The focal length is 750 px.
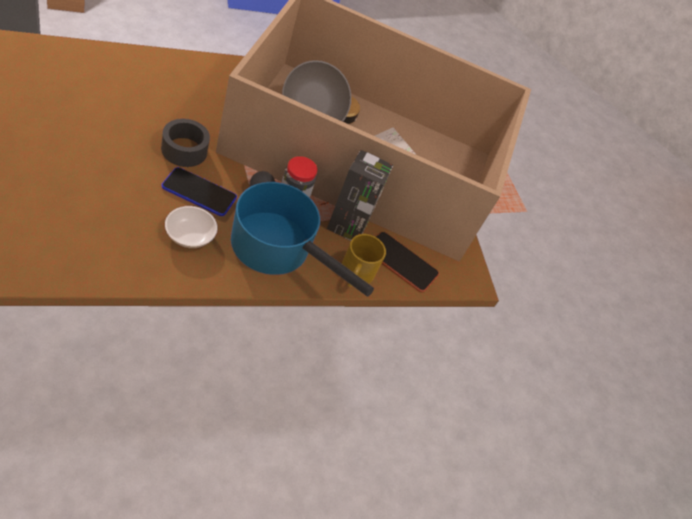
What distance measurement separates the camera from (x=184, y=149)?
62.70 inches

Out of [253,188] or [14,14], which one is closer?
[253,188]

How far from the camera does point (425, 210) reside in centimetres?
159.5

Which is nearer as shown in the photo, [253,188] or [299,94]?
[253,188]

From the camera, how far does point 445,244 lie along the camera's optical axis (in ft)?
5.401

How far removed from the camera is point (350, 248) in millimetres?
1506

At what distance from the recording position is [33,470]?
6.709ft

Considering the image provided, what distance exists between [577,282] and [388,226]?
162.4 cm

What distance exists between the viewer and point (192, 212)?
1534 mm

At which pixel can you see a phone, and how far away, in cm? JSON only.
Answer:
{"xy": [199, 191], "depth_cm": 158.4}

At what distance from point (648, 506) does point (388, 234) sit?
1517mm

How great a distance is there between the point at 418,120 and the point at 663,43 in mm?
2233

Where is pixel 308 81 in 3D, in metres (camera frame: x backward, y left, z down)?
(-1.774, 0.090, -0.423)

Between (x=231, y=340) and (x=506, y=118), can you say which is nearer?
(x=506, y=118)

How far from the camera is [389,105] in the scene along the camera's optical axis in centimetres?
191.0

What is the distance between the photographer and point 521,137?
352.8 cm

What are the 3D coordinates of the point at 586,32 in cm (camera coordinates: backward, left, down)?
(-383.3, -123.4, -116.7)

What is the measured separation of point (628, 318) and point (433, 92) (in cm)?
160.5

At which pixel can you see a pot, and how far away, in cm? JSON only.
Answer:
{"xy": [285, 227], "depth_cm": 159.2}
